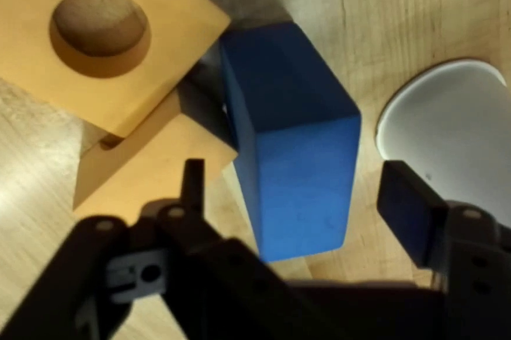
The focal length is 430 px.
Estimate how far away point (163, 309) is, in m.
0.344
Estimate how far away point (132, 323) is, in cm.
34.8
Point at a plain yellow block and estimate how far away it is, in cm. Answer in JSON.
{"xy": [162, 161], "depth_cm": 19.3}
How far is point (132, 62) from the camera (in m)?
0.183
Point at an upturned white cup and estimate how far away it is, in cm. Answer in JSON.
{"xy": [481, 147], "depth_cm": 20.3}
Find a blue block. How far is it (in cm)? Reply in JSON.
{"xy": [296, 141], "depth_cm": 15.1}
